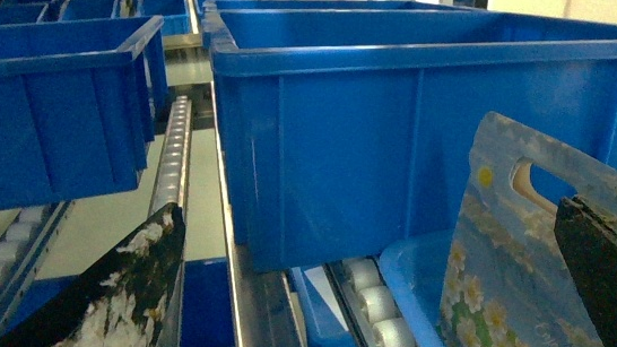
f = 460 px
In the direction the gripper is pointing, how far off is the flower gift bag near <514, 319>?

73 mm

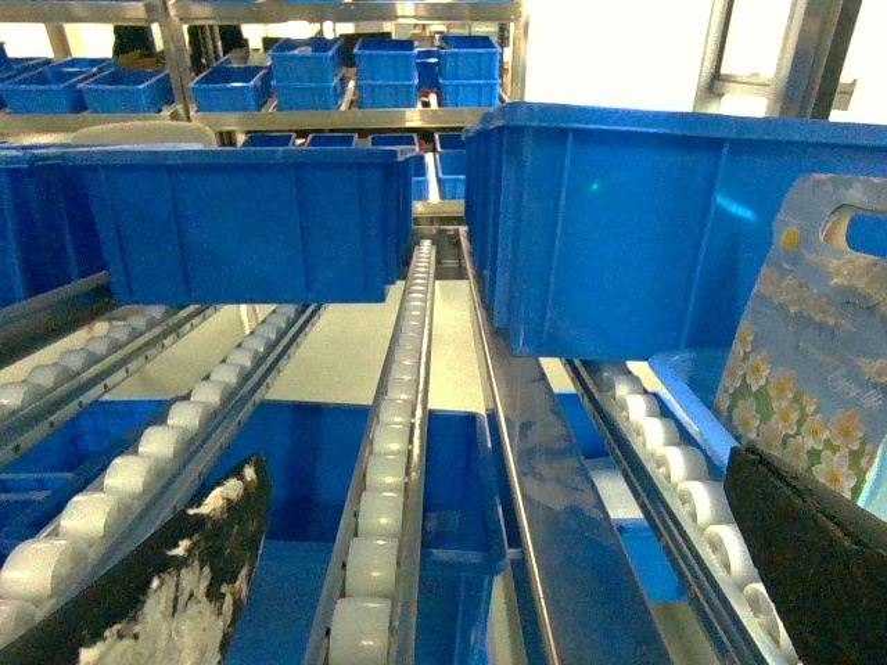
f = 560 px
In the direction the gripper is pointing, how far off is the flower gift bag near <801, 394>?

141 mm

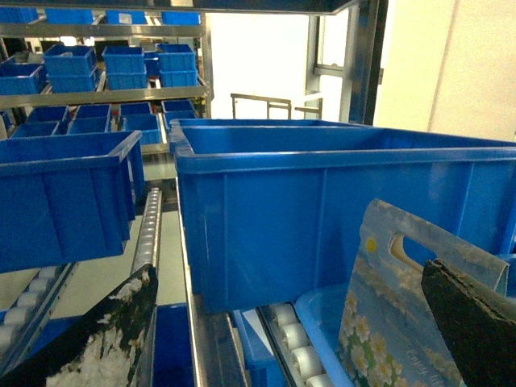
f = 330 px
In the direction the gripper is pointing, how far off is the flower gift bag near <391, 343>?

75 mm

